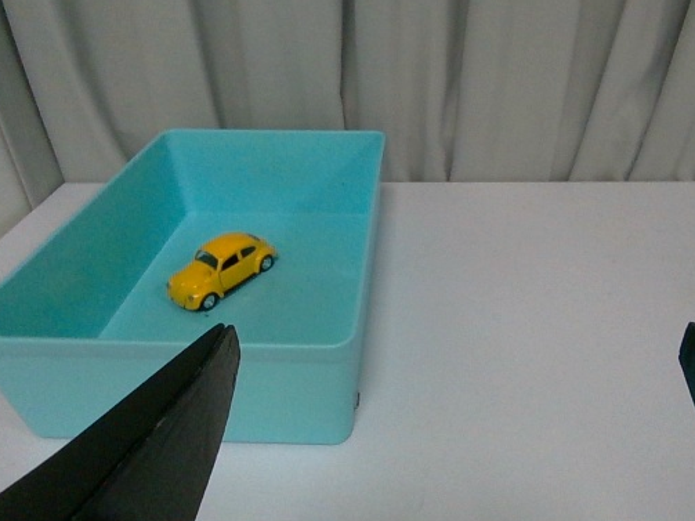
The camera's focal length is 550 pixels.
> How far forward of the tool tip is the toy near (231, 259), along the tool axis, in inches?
12.2 inches.
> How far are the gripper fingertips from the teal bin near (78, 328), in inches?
16.4 inches.
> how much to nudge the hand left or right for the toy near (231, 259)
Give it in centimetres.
Left: 15.3 centimetres.
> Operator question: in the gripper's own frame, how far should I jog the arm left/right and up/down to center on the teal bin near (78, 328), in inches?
Left: 10.1 inches and down: 8.6 inches.
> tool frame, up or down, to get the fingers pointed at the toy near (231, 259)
Down.
